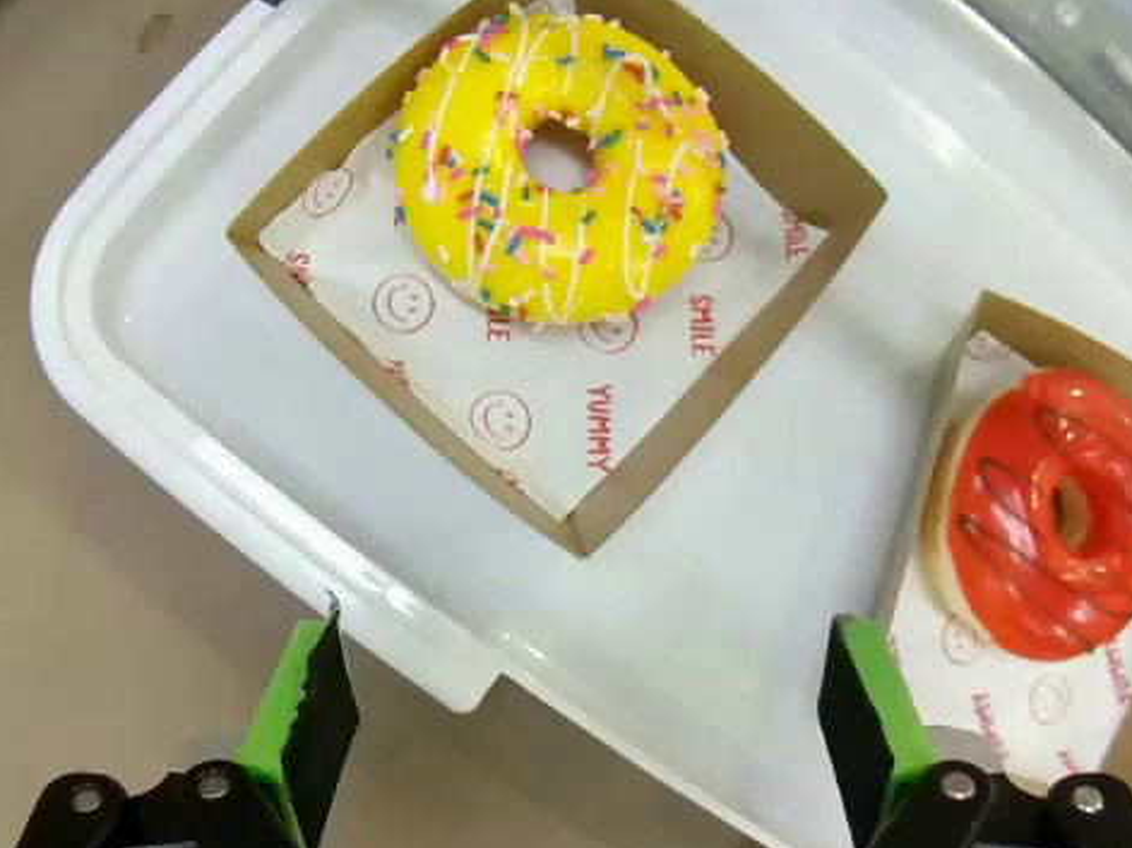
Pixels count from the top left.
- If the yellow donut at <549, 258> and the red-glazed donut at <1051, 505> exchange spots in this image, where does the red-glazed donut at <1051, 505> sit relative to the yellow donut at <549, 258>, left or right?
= left
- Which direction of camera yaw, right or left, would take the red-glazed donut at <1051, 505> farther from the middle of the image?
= left
